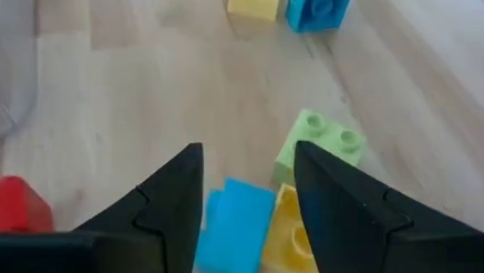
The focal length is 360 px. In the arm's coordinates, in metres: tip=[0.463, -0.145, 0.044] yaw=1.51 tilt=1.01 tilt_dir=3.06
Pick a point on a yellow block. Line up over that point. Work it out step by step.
Yellow block: at (288, 244)
Spot straight below the gripper: (243, 192)
Gap right in the picture ≈ 0.017 m
Gap up in the picture ≈ -0.015 m
Picture right, in the arm's axes = (cos(yaw), sin(yaw)) = (cos(1.51), sin(1.51)) = (0.061, 0.998)
Picture up, in the arm's axes = (-sin(yaw), cos(yaw)) = (-0.998, 0.061)
Move = gap right · picture right + gap up · picture up = 0.017 · (0.061, 0.998) + (-0.015) · (-0.998, 0.061) = (0.016, 0.016) m
New position = tip + move = (0.463, -0.145) + (0.016, 0.016) = (0.479, -0.129) m
Length of the move = √(0.016² + 0.016²) = 0.023 m
Already lined up (within 0.02 m)? 0.023 ≥ 0.02, so no
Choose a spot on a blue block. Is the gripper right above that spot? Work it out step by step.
Blue block: at (233, 231)
Spot straight below the gripper: (243, 192)
Gap right in the picture ≈ -0.004 m
Gap up in the picture ≈ -0.013 m
Picture right, in the arm's axes = (cos(yaw), sin(yaw)) = (cos(1.51), sin(1.51)) = (0.061, 0.998)
Picture up, in the arm's axes = (-sin(yaw), cos(yaw)) = (-0.998, 0.061)
Move = gap right · picture right + gap up · picture up = -0.004 · (0.061, 0.998) + (-0.013) · (-0.998, 0.061) = (0.013, -0.005) m
New position = tip + move = (0.463, -0.145) + (0.013, -0.005) = (0.476, -0.150) m
Length of the move = √(0.013² + (-0.005)²) = 0.014 m
Lined up (within 0.02 m)? 0.014 < 0.02, so yes
